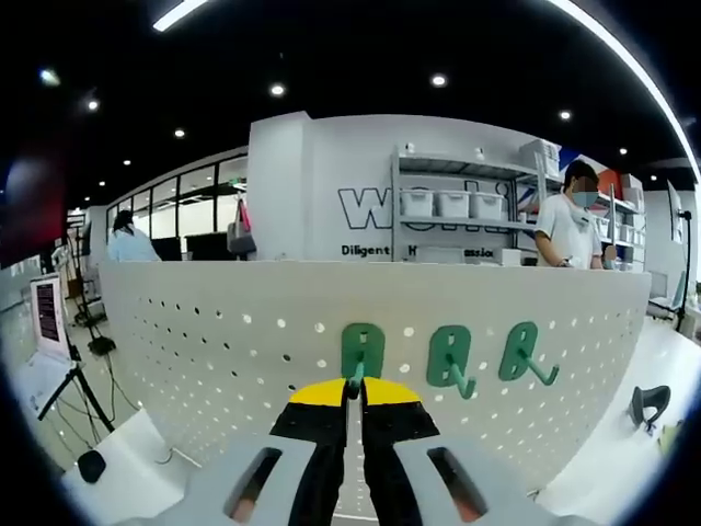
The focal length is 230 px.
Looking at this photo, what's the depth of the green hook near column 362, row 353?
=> About 13.1 cm from the camera.
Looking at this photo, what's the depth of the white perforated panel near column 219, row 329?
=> About 14.6 cm from the camera.
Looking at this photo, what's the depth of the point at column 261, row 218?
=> About 233.7 cm from the camera.
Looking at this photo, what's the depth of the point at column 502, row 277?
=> About 11.2 cm from the camera.
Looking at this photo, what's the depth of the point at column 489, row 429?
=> About 13.1 cm from the camera.
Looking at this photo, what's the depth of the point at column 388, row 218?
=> About 242.6 cm from the camera.
